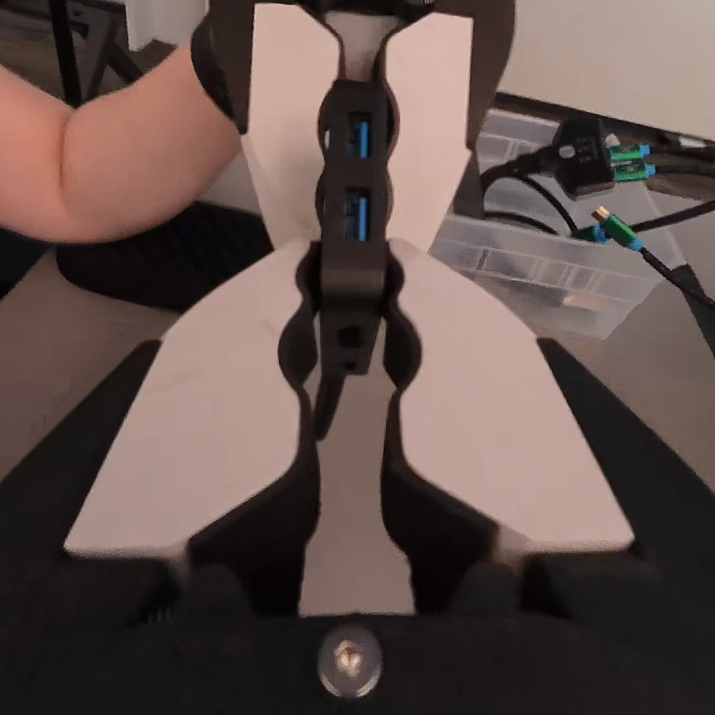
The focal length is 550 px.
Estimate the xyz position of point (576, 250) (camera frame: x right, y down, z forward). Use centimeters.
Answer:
(16.2, -8.3, 39.9)

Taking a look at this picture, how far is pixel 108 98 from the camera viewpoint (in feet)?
1.163

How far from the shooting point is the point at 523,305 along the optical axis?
1.527 ft

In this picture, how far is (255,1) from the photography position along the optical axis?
0.151 meters

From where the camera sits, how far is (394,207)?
0.514ft

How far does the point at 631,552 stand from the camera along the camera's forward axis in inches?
2.64

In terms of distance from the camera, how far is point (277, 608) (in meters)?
0.304

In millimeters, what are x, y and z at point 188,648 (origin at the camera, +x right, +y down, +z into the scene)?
(-16, 26, 56)

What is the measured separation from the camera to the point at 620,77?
8.379 ft

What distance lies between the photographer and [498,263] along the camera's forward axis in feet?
1.378

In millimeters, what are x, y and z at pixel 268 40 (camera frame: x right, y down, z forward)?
(-27, -96, 152)

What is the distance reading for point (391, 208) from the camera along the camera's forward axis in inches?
6.18
